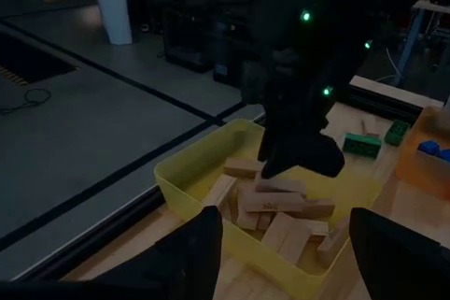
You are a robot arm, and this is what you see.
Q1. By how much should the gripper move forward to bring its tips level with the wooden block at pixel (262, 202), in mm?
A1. 264 mm

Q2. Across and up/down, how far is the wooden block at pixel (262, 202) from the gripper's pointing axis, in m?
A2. left: 0.012 m, then down: 0.120 m

